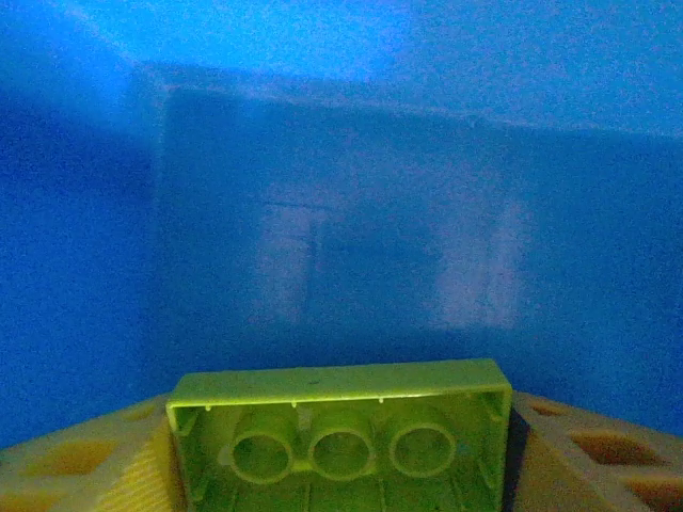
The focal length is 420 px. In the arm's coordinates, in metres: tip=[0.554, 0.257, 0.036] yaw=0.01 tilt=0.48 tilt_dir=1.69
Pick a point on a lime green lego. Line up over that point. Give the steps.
Lime green lego: at (409, 436)
Where the gripper would land: (343, 415)
Gap right in the picture ≈ 0.014 m
Gap up in the picture ≈ -0.001 m
Picture right, in the arm's axes = (cos(yaw), sin(yaw)) = (cos(0.01), sin(0.01)) = (1.000, 0.010)
Picture up, in the arm's axes = (-sin(yaw), cos(yaw)) = (-0.010, 1.000)
Move = gap right * picture right + gap up * picture up = 0.014 * (1.000, 0.010) + (-0.001) * (-0.010, 1.000) = (0.014, -0.001) m
New position = tip + move = (0.554, 0.257) + (0.014, -0.001) = (0.568, 0.256) m
Distance to move = sqrt(0.014^2 + (-0.001)^2) = 0.014 m
Already lined up (within 0.02 m)? 0.014 < 0.02, so yes
